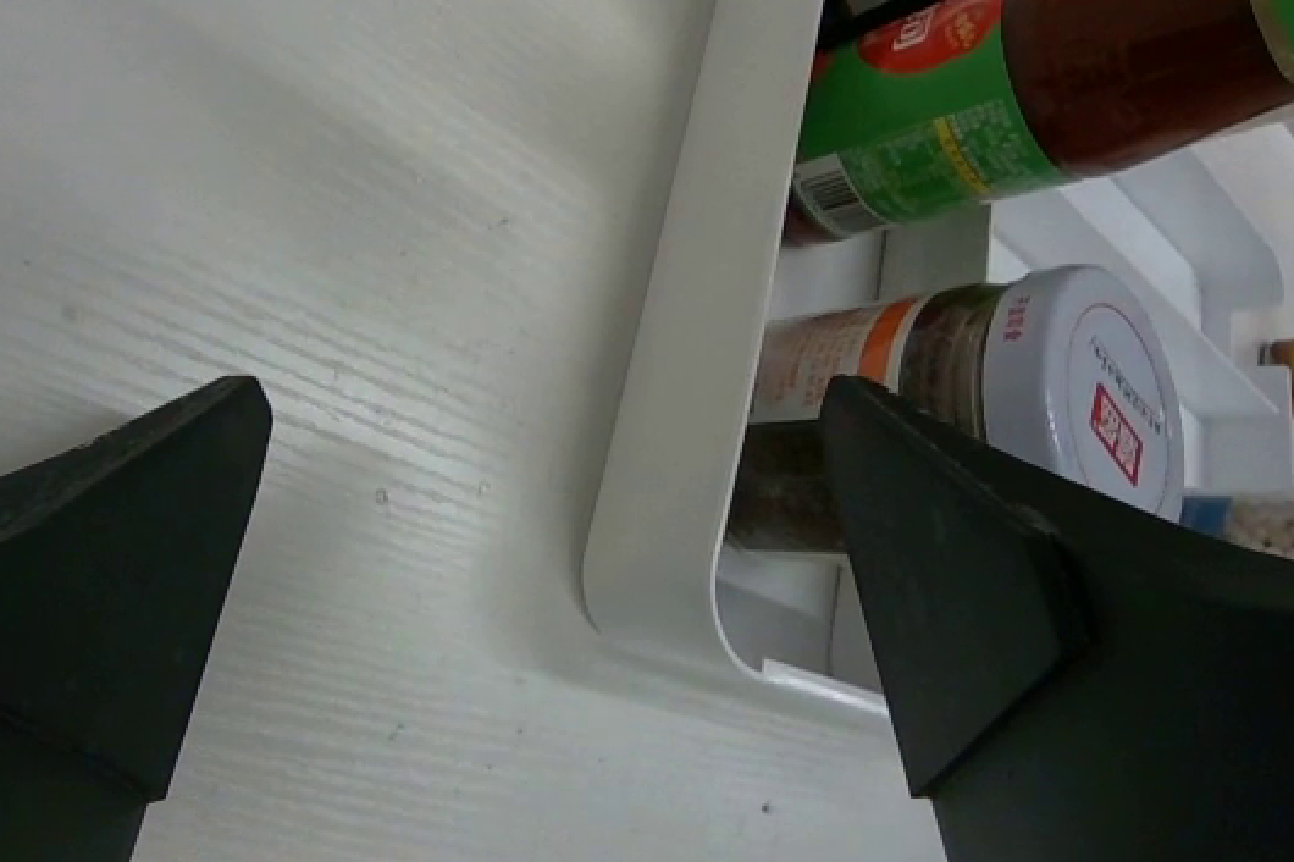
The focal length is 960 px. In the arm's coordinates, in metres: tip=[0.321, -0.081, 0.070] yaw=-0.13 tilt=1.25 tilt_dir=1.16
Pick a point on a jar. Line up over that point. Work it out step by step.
Jar: pixel (1046, 365)
Where the gripper would land: (367, 434)
Gap right in the picture ≈ 0.085 m
Gap up in the picture ≈ 0.009 m
Picture right, in the arm's axes = (cos(yaw), sin(yaw)) = (cos(-0.13), sin(-0.13)) = (0.992, -0.130)
Picture up, in the arm's axes = (-sin(yaw), cos(yaw)) = (0.130, 0.992)
Move = gap right × picture right + gap up × picture up = 0.085 × (0.992, -0.130) + 0.009 × (0.130, 0.992) = (0.085, -0.002) m
New position = tip + move = (0.321, -0.081) + (0.085, -0.002) = (0.406, -0.083) m
Distance to move = √(0.085² + (-0.002)²) = 0.085 m
Lined up before the move (within 0.02 m)? 0.085 ≥ 0.02, so no
